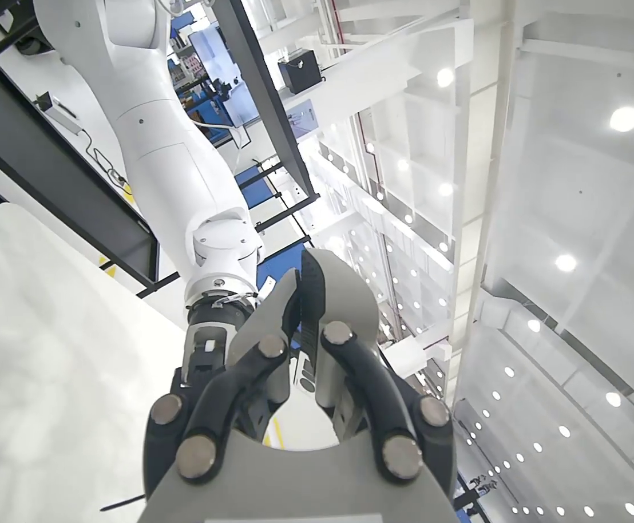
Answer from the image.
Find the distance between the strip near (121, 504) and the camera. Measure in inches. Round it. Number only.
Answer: 12
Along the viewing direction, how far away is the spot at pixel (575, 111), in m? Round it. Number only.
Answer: 2.13
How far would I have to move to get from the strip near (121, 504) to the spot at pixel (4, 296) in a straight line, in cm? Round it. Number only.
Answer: 27
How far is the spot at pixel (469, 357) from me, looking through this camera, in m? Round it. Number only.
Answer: 5.16
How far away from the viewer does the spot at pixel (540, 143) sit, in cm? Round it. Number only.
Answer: 251
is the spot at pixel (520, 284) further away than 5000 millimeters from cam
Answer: no
